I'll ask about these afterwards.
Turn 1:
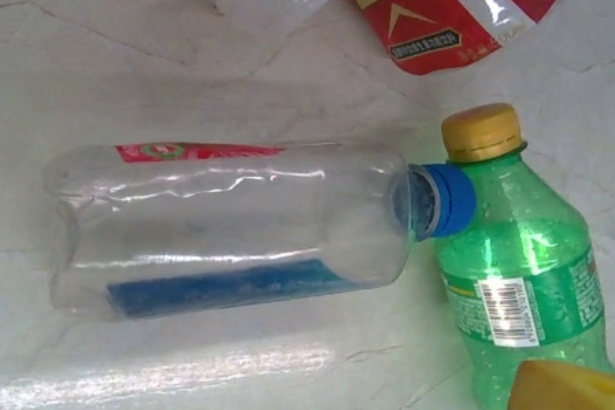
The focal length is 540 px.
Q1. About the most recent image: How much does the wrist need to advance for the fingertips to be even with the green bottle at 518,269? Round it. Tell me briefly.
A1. Around 11 centimeters to go.

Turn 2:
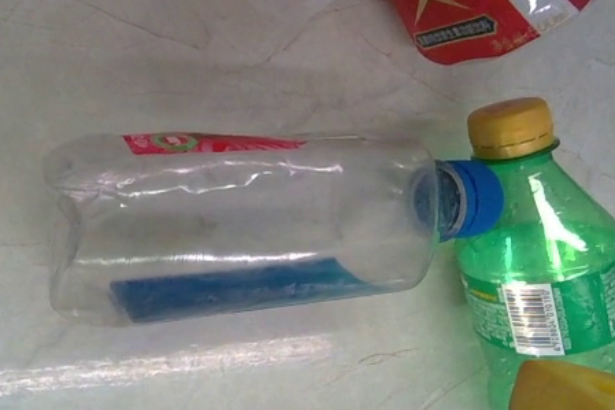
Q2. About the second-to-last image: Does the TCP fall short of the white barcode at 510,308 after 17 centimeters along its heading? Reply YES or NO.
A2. NO

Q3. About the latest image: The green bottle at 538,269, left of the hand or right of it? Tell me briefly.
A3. Hmm, right.

